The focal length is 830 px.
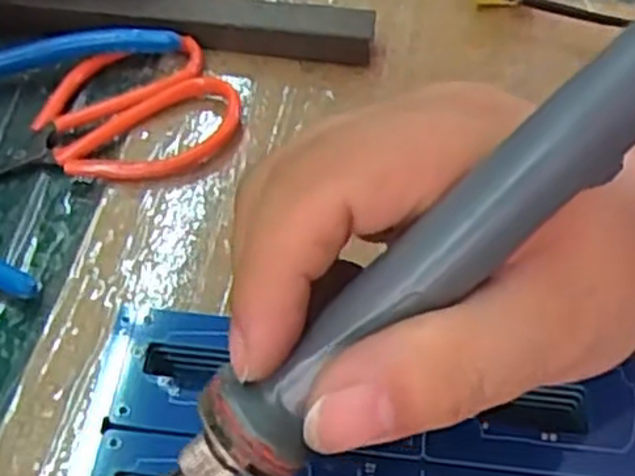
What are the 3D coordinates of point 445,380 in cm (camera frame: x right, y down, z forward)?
(2.5, 2.8, 16.2)

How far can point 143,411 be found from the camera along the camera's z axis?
0.241m

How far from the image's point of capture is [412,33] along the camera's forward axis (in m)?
0.374

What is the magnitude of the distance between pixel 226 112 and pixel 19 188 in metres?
0.087

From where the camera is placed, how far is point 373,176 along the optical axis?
0.554ft

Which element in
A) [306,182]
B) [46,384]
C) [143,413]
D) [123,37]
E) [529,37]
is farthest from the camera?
[529,37]

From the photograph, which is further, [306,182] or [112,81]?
[112,81]

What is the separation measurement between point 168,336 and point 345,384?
4.31 inches

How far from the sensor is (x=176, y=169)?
1.041 ft

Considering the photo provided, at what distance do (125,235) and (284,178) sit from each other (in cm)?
14.7

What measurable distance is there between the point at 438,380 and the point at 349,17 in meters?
0.224

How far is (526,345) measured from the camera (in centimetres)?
17.0

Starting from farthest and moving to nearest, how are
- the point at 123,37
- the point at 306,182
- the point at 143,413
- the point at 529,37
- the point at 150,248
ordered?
the point at 529,37 → the point at 123,37 → the point at 150,248 → the point at 143,413 → the point at 306,182

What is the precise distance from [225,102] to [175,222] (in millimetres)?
63

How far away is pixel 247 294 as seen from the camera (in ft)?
0.557

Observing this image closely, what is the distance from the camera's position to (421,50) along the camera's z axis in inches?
14.48

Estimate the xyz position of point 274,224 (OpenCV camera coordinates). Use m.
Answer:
(-0.009, -0.003, 0.168)

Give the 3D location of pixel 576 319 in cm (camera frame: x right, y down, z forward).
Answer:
(5.6, 1.8, 18.0)

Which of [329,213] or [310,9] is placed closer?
[329,213]

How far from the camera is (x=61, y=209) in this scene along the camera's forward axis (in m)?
0.312

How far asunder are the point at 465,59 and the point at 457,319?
227 mm

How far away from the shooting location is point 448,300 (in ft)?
0.562

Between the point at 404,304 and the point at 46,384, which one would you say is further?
the point at 46,384
